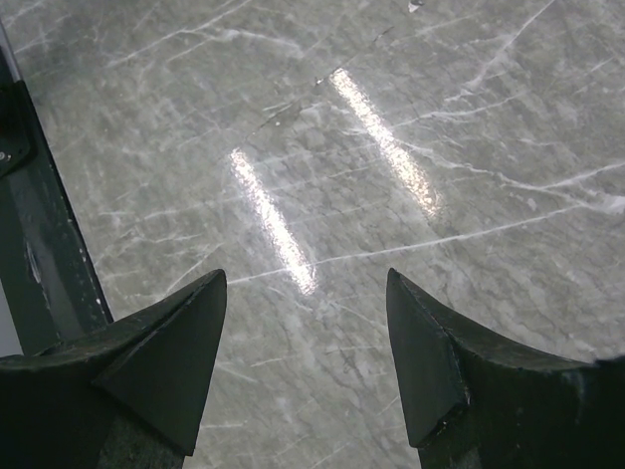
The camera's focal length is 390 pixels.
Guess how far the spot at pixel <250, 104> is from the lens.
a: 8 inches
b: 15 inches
b: 15 inches
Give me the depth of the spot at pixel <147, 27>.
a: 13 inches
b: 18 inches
b: 18 inches
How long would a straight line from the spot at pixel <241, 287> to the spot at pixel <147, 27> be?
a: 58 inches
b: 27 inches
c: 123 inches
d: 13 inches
d: 13 inches
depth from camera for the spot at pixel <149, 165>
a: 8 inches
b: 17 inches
b: 17 inches
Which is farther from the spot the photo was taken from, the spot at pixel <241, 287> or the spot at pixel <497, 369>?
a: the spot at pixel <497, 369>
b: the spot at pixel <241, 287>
b: the spot at pixel <241, 287>
